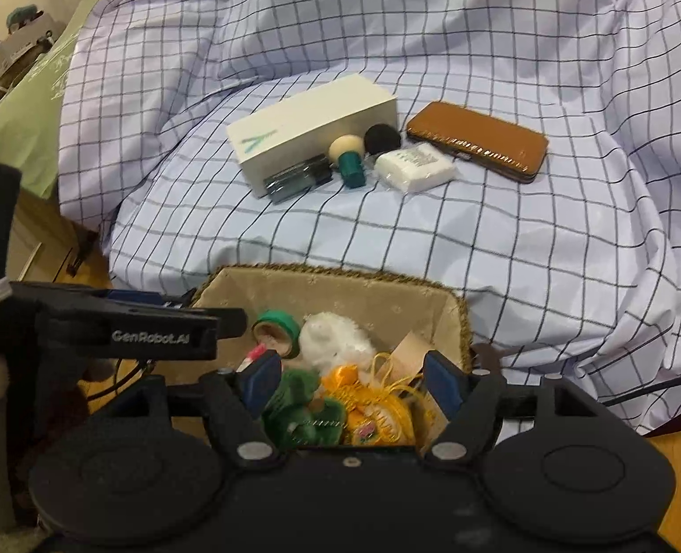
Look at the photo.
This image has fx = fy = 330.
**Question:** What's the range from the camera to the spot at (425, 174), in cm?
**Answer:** 27.3 cm.

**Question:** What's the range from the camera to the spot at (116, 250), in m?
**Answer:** Maybe 0.370 m.

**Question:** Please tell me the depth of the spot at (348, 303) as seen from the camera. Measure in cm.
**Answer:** I'd say 27.3 cm.

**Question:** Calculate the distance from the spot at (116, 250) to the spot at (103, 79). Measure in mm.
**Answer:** That's roughly 281 mm.

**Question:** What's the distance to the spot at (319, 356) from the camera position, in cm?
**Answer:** That's 26.2 cm.

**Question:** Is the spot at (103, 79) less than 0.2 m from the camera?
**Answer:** No

